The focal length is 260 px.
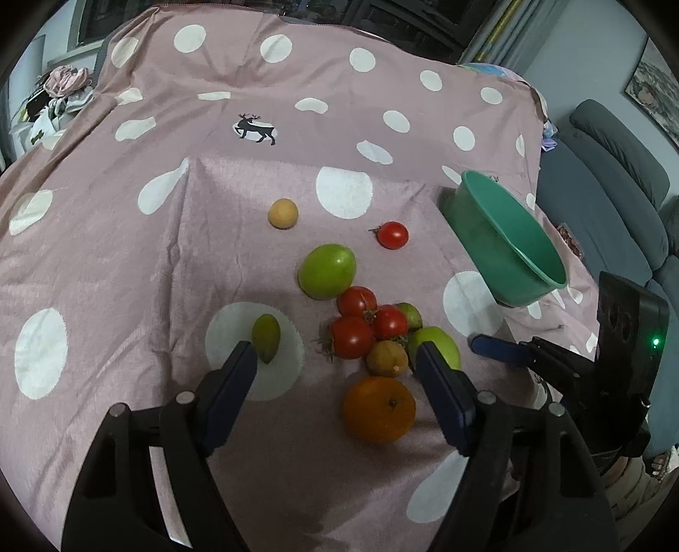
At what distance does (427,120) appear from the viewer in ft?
1.755

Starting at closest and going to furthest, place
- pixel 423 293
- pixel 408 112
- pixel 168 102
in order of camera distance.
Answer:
pixel 423 293, pixel 168 102, pixel 408 112

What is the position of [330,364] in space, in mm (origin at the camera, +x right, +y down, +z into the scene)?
(-7, 59, 170)

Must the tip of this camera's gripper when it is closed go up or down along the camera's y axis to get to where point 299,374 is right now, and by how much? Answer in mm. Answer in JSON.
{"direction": "down", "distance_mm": 27}

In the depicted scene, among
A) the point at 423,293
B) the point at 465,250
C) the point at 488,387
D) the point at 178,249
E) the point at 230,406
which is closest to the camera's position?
the point at 230,406

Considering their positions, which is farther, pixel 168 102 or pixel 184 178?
pixel 168 102

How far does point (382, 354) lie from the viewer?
16.6cm

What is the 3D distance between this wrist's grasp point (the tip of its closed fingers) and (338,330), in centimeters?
3.4

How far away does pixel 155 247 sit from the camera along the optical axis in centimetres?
14.2

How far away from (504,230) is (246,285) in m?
0.401

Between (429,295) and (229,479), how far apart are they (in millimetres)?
217

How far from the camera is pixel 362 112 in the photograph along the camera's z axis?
0.478 m

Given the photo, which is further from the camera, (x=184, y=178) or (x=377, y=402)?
(x=184, y=178)

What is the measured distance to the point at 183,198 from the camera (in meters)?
0.175

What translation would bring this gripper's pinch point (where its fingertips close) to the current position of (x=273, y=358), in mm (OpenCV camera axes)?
(-42, 15, 23)

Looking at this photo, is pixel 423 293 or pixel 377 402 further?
pixel 423 293

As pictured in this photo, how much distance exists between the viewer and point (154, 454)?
0.080 meters

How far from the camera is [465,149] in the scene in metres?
0.562

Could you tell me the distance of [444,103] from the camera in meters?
0.529

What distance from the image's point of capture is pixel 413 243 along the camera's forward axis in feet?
0.890

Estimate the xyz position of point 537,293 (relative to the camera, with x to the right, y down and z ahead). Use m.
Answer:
(0.223, 0.017, 0.233)

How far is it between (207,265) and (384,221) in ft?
0.637

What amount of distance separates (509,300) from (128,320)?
351 millimetres

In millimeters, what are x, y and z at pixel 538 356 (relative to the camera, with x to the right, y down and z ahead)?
(159, 63, 158)

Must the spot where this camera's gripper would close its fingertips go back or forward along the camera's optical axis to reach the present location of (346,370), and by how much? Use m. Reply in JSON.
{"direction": "forward", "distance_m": 0.041}

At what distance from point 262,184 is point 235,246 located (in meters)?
0.077

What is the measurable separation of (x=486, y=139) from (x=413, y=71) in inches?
10.47
